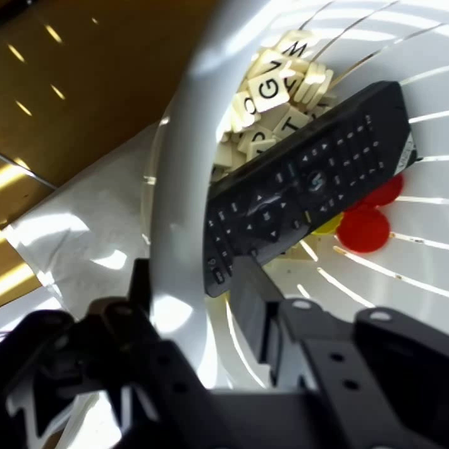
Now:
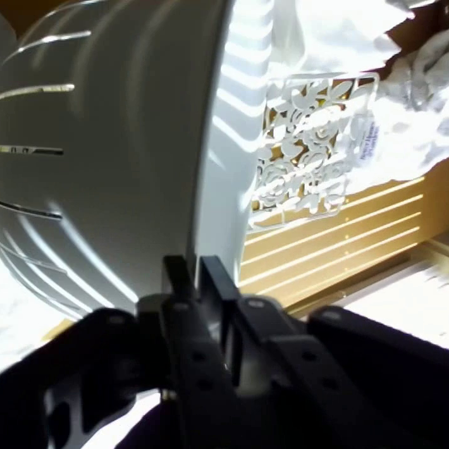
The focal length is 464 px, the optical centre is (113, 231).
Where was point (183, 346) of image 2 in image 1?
on the gripper
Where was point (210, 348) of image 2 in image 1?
on the gripper
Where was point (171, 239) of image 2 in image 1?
moved
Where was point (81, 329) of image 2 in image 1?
on the gripper
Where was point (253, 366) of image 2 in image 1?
on the gripper
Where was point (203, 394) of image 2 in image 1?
on the gripper
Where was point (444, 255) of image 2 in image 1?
out of view
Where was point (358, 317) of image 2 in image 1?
on the gripper
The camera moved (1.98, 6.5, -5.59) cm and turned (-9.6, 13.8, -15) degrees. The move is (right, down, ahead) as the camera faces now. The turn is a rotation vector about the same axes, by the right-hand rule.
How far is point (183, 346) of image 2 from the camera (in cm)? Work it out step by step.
Match in image 1: it moves with the camera, so can't triangulate
Depth by eye ≈ 10.1 cm
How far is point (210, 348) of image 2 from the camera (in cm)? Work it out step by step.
Match in image 1: it moves with the camera, so can't triangulate
Depth by eye ≈ 10.1 cm
